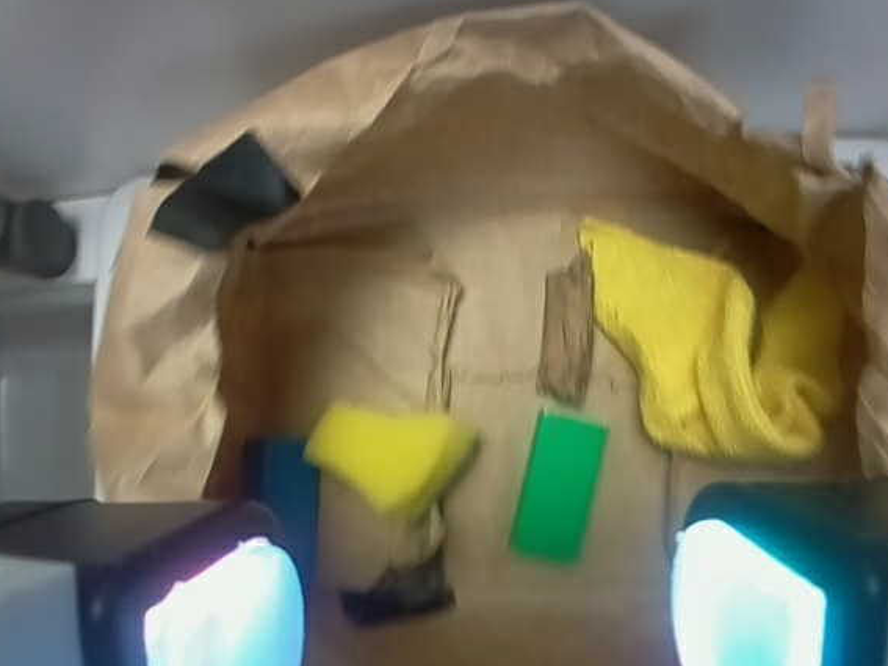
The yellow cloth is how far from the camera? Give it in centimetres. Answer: 21 cm
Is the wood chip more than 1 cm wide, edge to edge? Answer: Yes
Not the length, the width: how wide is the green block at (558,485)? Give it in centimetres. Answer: 3 cm
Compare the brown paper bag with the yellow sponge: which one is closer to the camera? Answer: The brown paper bag
